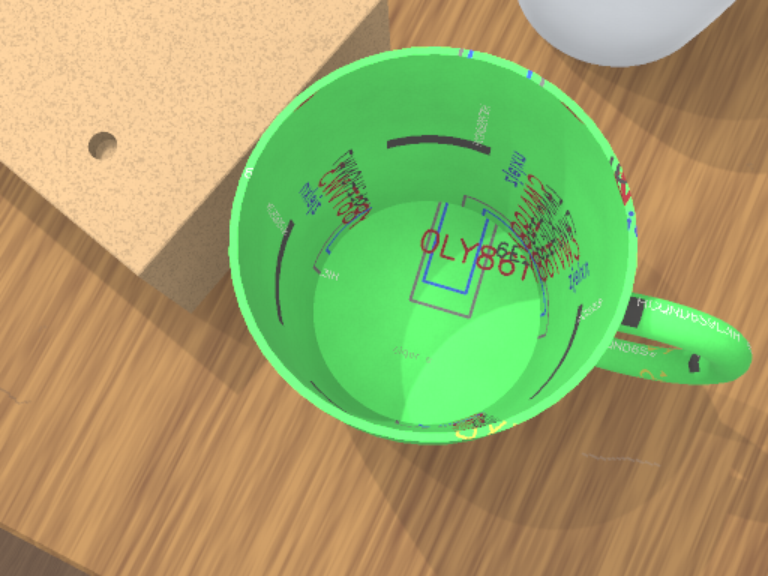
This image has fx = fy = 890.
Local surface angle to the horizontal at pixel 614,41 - 82°
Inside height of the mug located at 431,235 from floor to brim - 9 centimetres
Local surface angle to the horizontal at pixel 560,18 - 82°
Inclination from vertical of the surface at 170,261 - 0°
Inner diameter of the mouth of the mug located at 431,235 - 9 centimetres
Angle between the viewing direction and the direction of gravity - 12°
